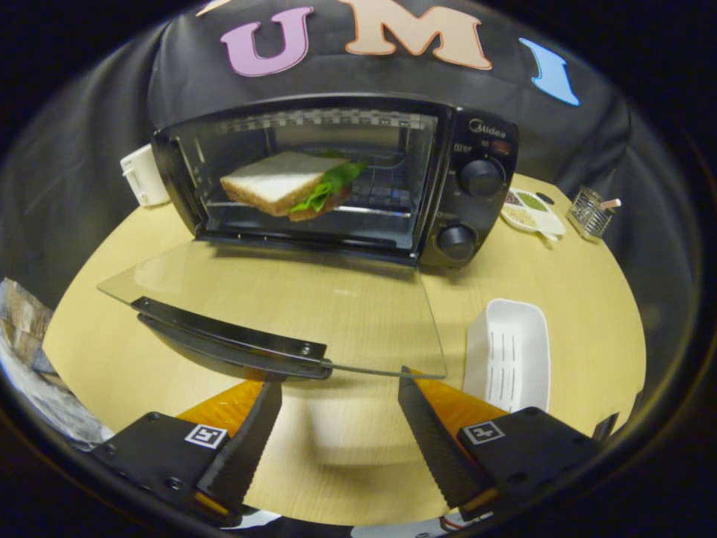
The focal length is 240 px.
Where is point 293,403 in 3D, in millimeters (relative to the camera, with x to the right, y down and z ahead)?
(-53, 129, 171)

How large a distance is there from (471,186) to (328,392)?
0.708ft

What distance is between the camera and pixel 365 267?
0.890 ft

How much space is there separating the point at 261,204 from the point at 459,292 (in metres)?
0.223

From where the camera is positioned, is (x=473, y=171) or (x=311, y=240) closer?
(x=473, y=171)

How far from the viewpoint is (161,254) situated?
0.291m

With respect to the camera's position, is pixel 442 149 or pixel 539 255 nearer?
pixel 442 149

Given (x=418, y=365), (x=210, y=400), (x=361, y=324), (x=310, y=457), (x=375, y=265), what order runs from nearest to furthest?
(x=210, y=400) → (x=310, y=457) → (x=418, y=365) → (x=361, y=324) → (x=375, y=265)

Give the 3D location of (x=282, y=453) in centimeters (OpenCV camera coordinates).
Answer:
(-5.9, 17.2, 13.7)

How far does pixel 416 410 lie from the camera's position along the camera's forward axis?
0.104 meters

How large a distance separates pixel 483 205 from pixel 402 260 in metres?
0.102

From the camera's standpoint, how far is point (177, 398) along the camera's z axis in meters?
0.154

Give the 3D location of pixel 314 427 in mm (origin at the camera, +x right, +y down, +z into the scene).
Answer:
(-34, 147, 157)

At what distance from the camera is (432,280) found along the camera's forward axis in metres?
0.264

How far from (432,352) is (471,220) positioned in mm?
139

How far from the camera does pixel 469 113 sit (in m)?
0.123

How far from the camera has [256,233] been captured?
0.257 meters

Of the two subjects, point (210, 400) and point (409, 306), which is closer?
point (210, 400)

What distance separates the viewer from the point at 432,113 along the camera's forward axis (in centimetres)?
13.5

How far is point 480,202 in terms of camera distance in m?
0.178

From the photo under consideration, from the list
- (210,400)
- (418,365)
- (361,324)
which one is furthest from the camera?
(361,324)

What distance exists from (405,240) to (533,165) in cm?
62.5

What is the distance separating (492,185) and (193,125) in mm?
266
